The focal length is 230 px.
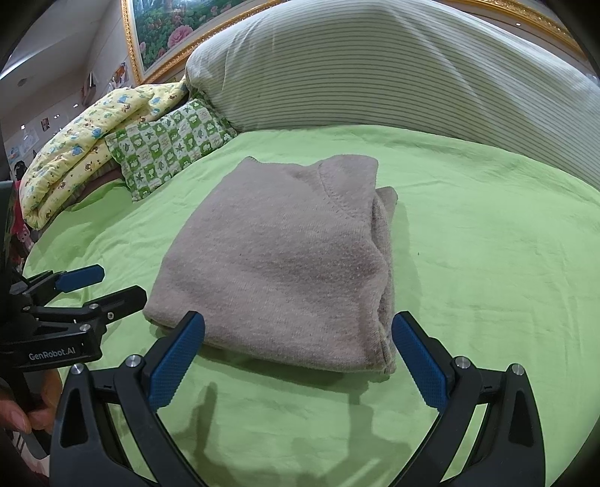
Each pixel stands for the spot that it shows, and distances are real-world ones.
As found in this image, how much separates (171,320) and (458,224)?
32.6cm

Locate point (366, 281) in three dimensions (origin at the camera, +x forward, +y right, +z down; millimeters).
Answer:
(154, 47, 23)

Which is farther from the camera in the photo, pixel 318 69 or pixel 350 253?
pixel 318 69

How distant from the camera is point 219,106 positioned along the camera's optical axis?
0.547 meters

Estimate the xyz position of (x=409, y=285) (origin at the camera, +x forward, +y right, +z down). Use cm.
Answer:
(20.2, 10.7, 3.6)

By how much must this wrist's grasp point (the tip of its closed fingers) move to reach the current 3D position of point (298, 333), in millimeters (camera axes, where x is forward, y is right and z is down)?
(17, -1, 21)

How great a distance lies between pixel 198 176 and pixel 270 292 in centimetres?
42.0

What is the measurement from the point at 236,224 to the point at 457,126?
1.480ft

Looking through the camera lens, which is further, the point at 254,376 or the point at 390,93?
the point at 390,93

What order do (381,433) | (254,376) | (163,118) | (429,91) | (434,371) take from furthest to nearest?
1. (163,118)
2. (429,91)
3. (254,376)
4. (381,433)
5. (434,371)

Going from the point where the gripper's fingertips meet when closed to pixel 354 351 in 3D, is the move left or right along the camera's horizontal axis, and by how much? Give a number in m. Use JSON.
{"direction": "right", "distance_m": 0.034}

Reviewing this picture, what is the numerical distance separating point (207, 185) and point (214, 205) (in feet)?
0.751

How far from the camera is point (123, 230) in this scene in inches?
15.37

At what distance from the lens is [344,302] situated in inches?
5.96

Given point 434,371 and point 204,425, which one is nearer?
point 434,371

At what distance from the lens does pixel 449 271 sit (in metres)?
0.199

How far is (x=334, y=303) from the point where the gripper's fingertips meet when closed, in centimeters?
3.4

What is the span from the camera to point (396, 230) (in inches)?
9.91

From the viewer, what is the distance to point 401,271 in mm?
215

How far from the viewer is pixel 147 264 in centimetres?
30.1

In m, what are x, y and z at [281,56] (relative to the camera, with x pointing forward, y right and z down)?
(0.372, -0.037, -0.418)

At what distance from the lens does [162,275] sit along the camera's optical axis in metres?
0.195

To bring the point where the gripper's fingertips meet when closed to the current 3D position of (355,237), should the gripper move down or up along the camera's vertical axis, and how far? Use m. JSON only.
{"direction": "up", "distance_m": 0.044}

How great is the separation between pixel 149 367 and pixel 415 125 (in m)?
0.521

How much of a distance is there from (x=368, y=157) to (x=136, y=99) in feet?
2.063

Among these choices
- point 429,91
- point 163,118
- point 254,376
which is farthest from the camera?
point 163,118

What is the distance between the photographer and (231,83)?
1.533 feet
